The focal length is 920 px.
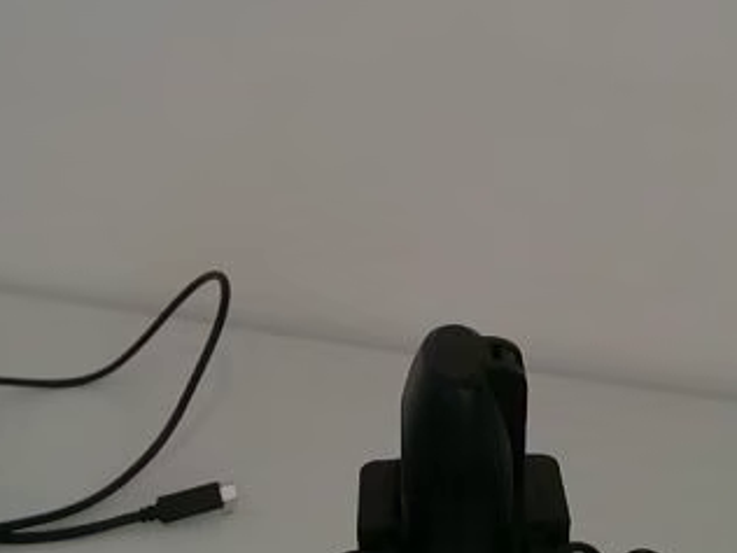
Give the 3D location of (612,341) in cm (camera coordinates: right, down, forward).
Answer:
(15.7, 4.2, 58.0)

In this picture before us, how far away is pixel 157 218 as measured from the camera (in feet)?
2.022

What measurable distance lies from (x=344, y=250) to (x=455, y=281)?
75mm

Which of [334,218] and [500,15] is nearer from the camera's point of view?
[500,15]

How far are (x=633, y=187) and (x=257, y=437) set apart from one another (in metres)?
0.259

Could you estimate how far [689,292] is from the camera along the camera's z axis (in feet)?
1.816

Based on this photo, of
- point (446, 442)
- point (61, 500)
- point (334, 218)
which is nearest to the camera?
point (446, 442)

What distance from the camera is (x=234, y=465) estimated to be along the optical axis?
0.470 metres

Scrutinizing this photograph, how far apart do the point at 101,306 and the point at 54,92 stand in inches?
5.52

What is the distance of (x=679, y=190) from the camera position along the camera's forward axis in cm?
52.7

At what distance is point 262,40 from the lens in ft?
1.791

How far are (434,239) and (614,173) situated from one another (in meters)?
0.118

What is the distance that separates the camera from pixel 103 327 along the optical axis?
591 millimetres

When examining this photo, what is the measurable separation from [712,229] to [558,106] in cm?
11.9

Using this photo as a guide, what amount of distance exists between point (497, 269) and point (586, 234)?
0.197 ft

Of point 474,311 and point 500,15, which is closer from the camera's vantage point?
point 500,15

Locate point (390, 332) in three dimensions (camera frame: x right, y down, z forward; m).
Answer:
(0.015, 0.038, 0.613)

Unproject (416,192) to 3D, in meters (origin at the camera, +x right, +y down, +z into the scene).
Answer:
(0.030, -0.051, 0.566)

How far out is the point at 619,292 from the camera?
0.564 meters

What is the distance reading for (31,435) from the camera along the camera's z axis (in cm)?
48.9

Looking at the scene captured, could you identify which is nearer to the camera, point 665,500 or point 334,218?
point 665,500

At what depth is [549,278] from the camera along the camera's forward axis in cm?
57.1

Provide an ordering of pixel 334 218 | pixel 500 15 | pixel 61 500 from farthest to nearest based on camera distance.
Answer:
pixel 334 218 → pixel 500 15 → pixel 61 500
